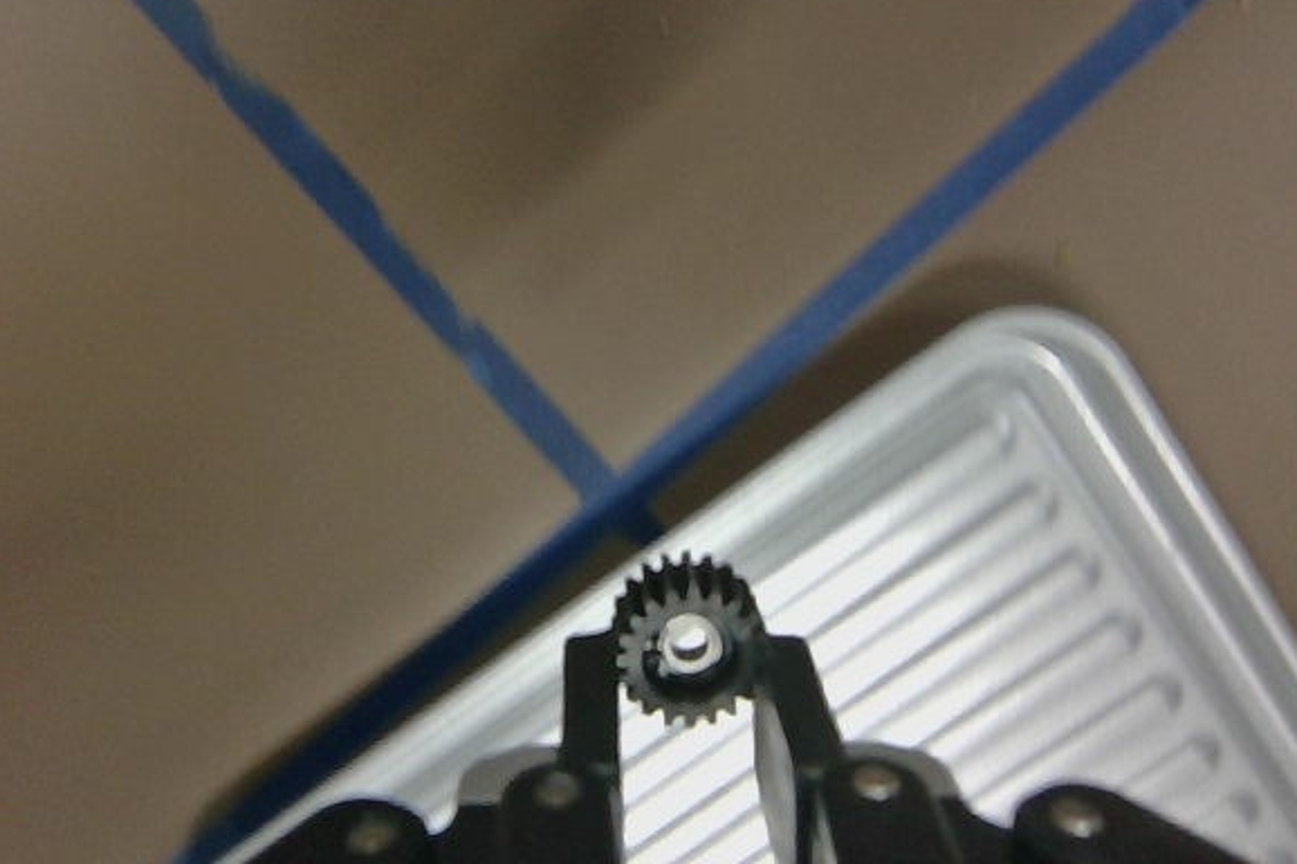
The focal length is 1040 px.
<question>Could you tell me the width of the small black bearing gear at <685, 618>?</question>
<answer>2.1 cm</answer>
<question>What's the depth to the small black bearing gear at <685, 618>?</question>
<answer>15.7 cm</answer>
